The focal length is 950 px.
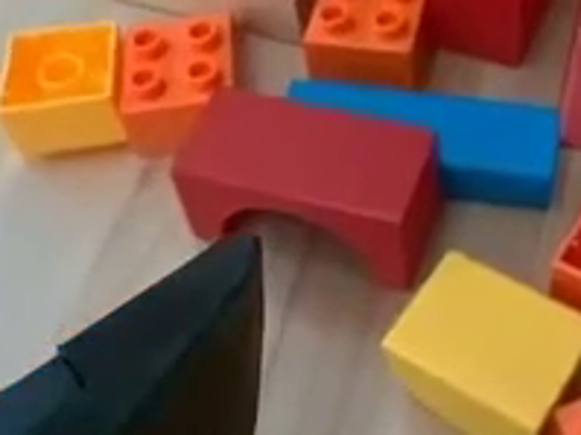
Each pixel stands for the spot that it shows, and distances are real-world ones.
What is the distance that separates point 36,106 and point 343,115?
0.087 meters

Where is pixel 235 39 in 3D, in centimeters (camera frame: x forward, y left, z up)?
(28.3, 1.6, 5.4)

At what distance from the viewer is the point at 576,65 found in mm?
260

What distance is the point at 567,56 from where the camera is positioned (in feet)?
0.902

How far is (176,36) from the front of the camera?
0.908 ft

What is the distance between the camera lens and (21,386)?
72 mm

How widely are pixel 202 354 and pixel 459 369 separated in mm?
130

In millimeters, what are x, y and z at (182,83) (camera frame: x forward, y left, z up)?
(265, 30, 38)

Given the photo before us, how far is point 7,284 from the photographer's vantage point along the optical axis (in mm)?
257

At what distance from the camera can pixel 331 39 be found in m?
0.269

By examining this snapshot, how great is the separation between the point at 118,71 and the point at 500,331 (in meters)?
0.132

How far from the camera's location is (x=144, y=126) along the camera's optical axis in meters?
0.266

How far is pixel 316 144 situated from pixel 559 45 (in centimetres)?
9.6

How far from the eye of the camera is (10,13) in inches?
12.76

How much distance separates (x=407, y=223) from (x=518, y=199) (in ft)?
0.131

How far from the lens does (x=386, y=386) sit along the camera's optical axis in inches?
8.84

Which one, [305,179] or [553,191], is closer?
[305,179]

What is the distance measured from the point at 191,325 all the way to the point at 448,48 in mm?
219

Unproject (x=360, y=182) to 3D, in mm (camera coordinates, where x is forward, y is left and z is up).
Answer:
(223, -17, 9)
